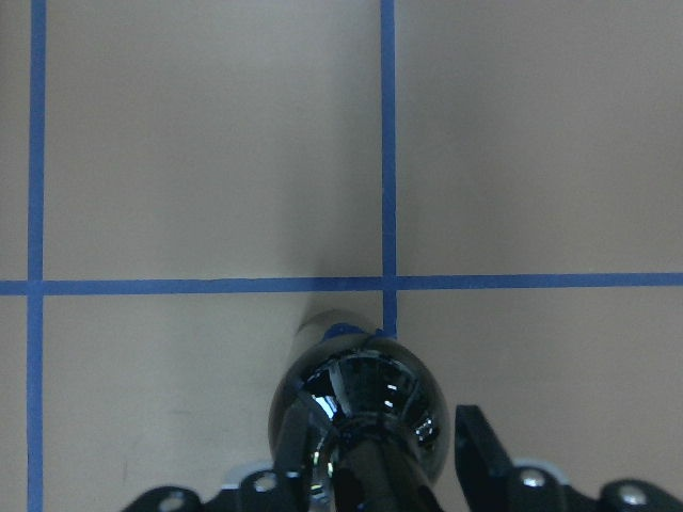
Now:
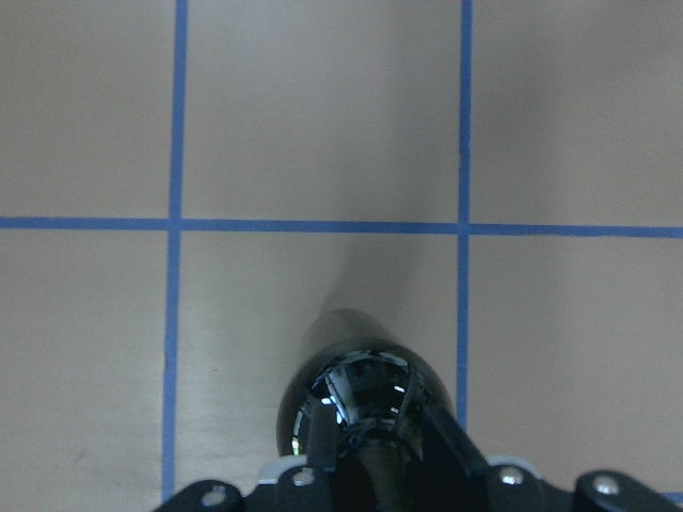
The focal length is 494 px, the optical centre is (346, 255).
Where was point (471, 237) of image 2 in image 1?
out of view
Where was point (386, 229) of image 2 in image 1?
[623, 281]
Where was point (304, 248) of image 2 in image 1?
[533, 305]
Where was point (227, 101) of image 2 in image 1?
[443, 139]
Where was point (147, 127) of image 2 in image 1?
[355, 171]
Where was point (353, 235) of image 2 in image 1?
[587, 289]
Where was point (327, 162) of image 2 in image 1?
[555, 206]
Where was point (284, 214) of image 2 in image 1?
[509, 267]
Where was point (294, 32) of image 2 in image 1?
[514, 58]
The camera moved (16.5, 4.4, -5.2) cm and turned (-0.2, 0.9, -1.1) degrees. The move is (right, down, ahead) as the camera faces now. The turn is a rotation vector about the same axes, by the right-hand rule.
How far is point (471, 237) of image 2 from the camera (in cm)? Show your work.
Match in image 1: out of view, so can't triangulate
Estimated depth ≈ 42.7 cm
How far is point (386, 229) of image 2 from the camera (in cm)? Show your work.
Match in image 1: (623, 281)
Lens distortion: small
Without the rotation = (623, 281) rotated by (0.2, -0.9, 1.1) degrees = (612, 284)
Parallax in x = 612 - 386 = 226 px
Pixels from centre = 612 - 346 = 266 px
Depth = (focal length * move right - pixels from centre * move ahead) / parallax = (494 * 16.5 - 266 * (-5.2)) / 226 = (8151 - (-1383.2)) / 226 = 9534.2 / 226 = 42.2 cm
